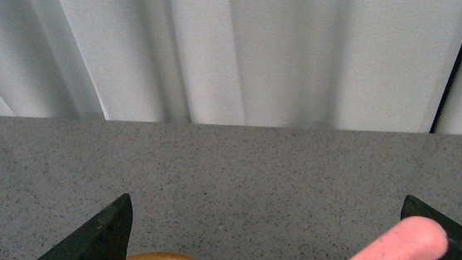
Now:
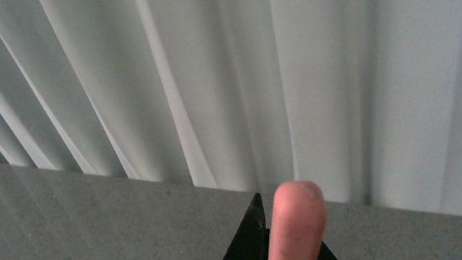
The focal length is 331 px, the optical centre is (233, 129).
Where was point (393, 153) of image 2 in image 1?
[189, 61]
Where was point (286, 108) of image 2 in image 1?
[58, 0]
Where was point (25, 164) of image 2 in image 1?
out of view
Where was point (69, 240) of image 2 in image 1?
out of view
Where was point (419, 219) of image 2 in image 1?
[219, 134]
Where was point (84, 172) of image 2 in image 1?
out of view
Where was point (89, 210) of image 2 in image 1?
out of view
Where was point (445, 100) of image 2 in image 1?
out of view
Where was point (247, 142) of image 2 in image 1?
[45, 58]
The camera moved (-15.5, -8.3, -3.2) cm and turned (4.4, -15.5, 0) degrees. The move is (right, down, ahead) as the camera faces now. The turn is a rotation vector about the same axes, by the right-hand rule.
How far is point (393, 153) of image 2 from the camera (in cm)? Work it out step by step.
In image 1: (189, 61)
Lens distortion: small
With the camera's turn undone = (189, 61) rotated by (-4.4, 15.5, 0) degrees = (279, 87)
Parallax in x = 279 − 393 = -114 px
Pixels from centre = 279 − 233 = 46 px
Depth = (focal length × move right − pixels from centre × move ahead) / parallax = (331 × (-15.5) − 46 × (-3.2)) / (-114) = (-5130.5 − (-147.2)) / (-114) = -4983.3 / (-114) = 43.7 cm
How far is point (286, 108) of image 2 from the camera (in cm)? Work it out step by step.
In image 1: (58, 0)
Lens distortion: small
With the camera's turn undone = (58, 0) rotated by (-4.4, 15.5, 0) degrees = (163, 39)
Parallax in x = 163 − 286 = -123 px
Pixels from centre = 163 − 233 = -70 px
Depth = (focal length × move right − pixels from centre × move ahead) / parallax = (331 × (-15.5) − (-70) × (-3.2)) / (-123) = (-5130.5 − 224) / (-123) = -5354.5 / (-123) = 43.5 cm
